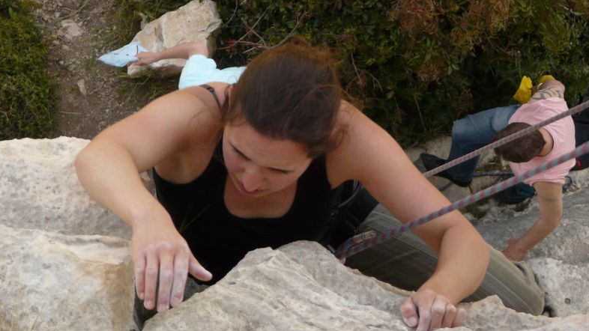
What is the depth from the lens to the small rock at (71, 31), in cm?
517.2
